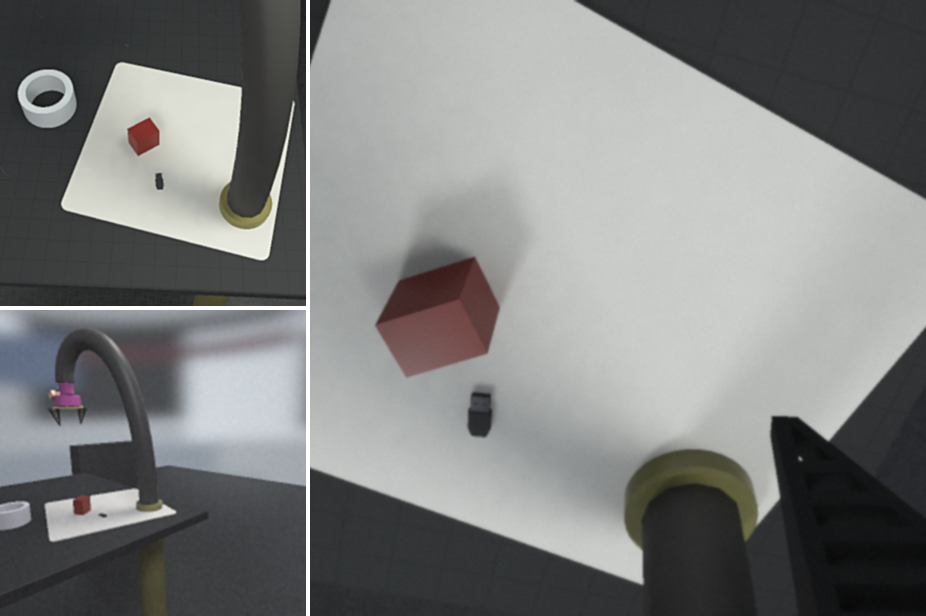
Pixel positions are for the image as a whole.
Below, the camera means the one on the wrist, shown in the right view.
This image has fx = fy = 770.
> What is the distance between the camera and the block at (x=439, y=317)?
15.6 inches.
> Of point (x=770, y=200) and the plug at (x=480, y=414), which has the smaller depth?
Point (x=770, y=200).
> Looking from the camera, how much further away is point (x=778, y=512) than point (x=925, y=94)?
5.8 inches.
